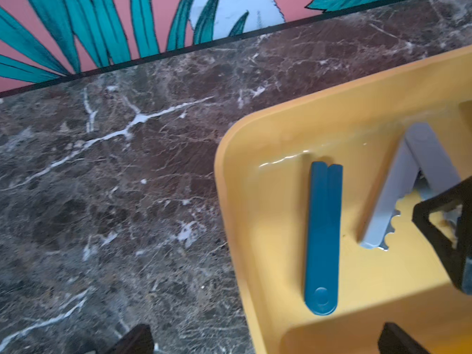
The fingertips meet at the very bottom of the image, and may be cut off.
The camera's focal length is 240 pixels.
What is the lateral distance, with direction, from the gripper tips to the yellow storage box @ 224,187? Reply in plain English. For the fingers to line up with the yellow storage box @ 224,187, the hand should shift 3.4 centimetres left.
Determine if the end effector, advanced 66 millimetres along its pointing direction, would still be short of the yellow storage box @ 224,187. Yep
